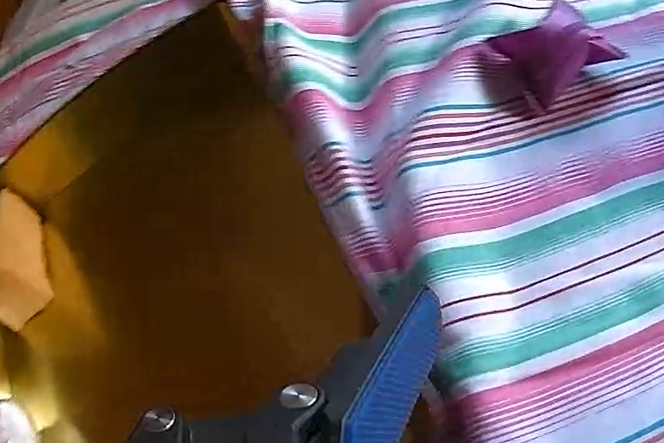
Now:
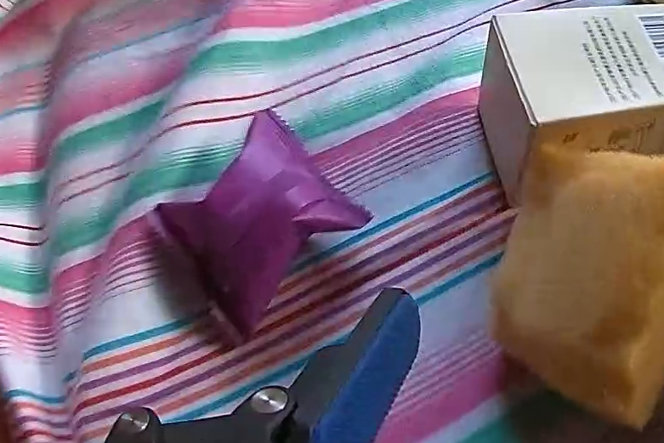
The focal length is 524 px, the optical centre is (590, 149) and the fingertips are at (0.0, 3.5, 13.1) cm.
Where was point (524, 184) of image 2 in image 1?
out of view
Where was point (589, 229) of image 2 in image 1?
out of view
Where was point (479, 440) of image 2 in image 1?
out of view
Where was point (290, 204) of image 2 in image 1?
[585, 35]
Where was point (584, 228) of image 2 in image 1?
out of view
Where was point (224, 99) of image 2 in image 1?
out of view
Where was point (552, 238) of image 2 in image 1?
out of view
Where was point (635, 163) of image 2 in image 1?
out of view
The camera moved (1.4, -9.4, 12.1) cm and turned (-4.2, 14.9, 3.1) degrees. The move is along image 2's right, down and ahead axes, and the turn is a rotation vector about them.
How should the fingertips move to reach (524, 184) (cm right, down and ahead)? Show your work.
Same point in image 1: out of view, so can't triangulate
Depth by eye ≈ 16.4 cm
Right of the camera = (x - centre x) * depth / focal length = (524 - 590) * 16.4 / 524 = -2.1 cm
Down from the camera = (y - centre y) * depth / focal length = (184 - 149) * 16.4 / 524 = 1.1 cm
Offset = (right, down, depth) - fingertips = (-2.1, 1.1, 16.4) - (0.0, 3.5, 13.1) = (-2.1, -2.4, 3.3) cm
Between the fingers? no
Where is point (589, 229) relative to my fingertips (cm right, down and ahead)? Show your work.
Same point in image 1: out of view, so can't triangulate
Depth by eye ≈ 13.8 cm
Right of the camera = (x - centre x) * depth / focal length = (589 - 590) * 13.8 / 524 = 0.0 cm
Down from the camera = (y - centre y) * depth / focal length = (229 - 149) * 13.8 / 524 = 2.1 cm
Offset = (right, down, depth) - fingertips = (0.0, 2.1, 13.8) - (0.0, 3.5, 13.1) = (0.0, -1.4, 0.7) cm
Between the fingers? maybe
